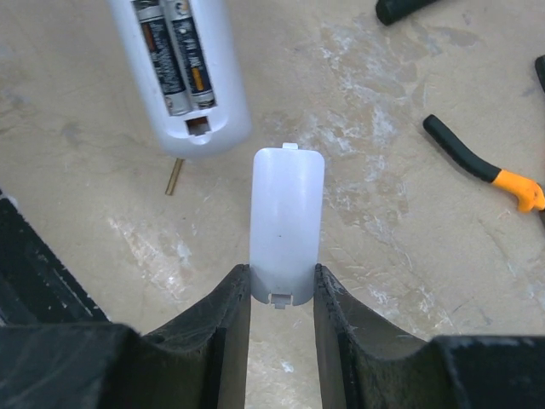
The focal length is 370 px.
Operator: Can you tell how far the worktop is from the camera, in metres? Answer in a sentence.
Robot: In this image, the depth of the worktop is roughly 0.252 m.
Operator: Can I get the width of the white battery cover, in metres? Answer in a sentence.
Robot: To grasp the white battery cover, the gripper must open about 0.027 m.
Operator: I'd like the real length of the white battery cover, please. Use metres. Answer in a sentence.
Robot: In real life, the white battery cover is about 0.064 m long.
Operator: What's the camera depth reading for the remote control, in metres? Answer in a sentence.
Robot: From the viewpoint of this photo, the remote control is 0.162 m away.
